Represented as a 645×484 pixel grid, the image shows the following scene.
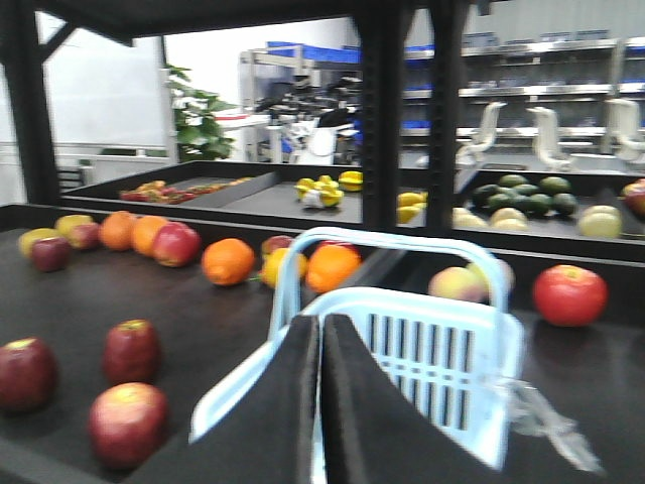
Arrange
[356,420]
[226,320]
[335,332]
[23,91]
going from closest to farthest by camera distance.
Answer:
1. [356,420]
2. [335,332]
3. [226,320]
4. [23,91]

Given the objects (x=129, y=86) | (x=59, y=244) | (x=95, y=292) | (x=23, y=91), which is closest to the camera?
(x=95, y=292)

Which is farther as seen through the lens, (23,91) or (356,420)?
(23,91)

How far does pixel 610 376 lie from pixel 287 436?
27.02 inches

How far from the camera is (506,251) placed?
894 millimetres

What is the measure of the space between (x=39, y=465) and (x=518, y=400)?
1.241 ft

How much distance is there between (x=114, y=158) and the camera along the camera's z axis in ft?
7.287

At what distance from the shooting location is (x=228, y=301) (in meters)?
0.890

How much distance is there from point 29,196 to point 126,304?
2.506ft

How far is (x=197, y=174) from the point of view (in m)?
2.137

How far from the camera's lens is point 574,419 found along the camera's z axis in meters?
0.547

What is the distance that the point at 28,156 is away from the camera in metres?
1.425

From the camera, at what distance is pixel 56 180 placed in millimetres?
1476

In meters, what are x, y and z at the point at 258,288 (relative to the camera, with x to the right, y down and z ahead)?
(-0.113, 0.116, 0.943)

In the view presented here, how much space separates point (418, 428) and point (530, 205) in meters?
1.372

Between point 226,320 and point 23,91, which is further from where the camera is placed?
point 23,91

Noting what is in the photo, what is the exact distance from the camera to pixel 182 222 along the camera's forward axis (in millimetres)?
1189

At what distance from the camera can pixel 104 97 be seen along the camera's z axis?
213.1 cm

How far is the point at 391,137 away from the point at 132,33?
111.9cm

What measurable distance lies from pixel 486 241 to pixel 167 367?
646mm

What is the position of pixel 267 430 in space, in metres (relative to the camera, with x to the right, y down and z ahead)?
(-0.007, 0.028, 0.070)

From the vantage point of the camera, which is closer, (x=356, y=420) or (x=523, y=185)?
(x=356, y=420)

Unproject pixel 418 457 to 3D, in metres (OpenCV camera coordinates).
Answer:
(0.013, 0.029, 0.064)
